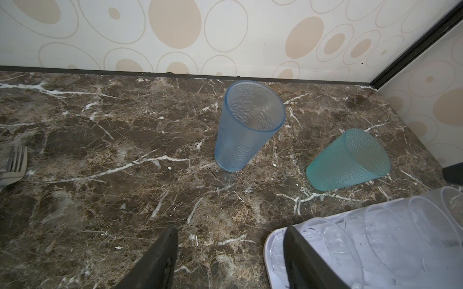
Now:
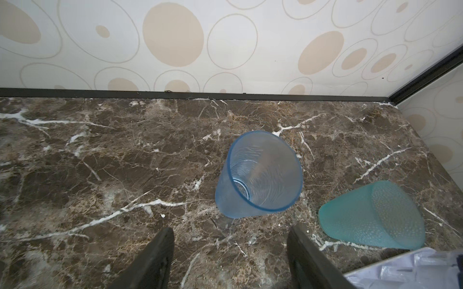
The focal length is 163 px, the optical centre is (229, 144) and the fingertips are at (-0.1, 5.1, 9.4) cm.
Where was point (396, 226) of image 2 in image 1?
[368, 161]
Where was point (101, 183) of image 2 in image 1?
[114, 142]
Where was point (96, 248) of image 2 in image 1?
[113, 191]
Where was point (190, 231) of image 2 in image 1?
[194, 180]
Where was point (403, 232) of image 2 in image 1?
[374, 166]
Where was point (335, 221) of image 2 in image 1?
[319, 174]
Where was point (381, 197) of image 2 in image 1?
[354, 140]
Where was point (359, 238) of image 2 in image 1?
[341, 181]
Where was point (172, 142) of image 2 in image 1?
[175, 112]
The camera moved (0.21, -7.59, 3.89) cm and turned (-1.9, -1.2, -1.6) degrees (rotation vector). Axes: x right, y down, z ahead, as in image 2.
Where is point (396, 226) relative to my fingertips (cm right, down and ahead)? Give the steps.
In image 1: (368, 161)
Lens distortion: small
Corrected for the turn = (368, 161) rotated by (1.9, 1.2, 1.6) degrees = (373, 160)
Disparity in y = 160 - 226 = -66 px
Pixels from centre = 160 - 144 = 16 px
Depth = (focal length * move down - pixels from centre * move ahead) / disparity = (163 * (-7.59) - 16 * 3.89) / (-66) = (-1237.17 - 62.24) / (-66) = -1299.41 / (-66) = 19.7 cm
Right of the camera ≈ 20.3 cm
Down from the camera ≈ 9.3 cm
Offset = (right, down, depth) - fingertips = (20.3, 9.3, 19.7) - (-0.1, 5.1, 9.4) = (20.4, 4.2, 10.3) cm
Is that point where the fingertips would close? no
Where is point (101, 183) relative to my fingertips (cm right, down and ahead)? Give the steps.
In image 1: (114, 142)
Lens distortion: small
Corrected for the turn = (114, 142) rotated by (1.9, 1.2, 1.6) degrees = (119, 134)
Disparity in y = 134 - 183 = -49 px
Pixels from centre = 134 - 144 = -10 px
Depth = (focal length * move down - pixels from centre * move ahead) / disparity = (163 * (-7.59) - (-10) * 3.89) / (-49) = (-1237.17 - (-38.9)) / (-49) = -1198.27 / (-49) = 24.5 cm
Right of the camera ≈ -19.4 cm
Down from the camera ≈ 5.6 cm
Offset = (right, down, depth) - fingertips = (-19.4, 5.6, 24.5) - (-0.1, 5.1, 9.4) = (-19.3, 0.5, 15.1) cm
Is that point where the fingertips would close? no
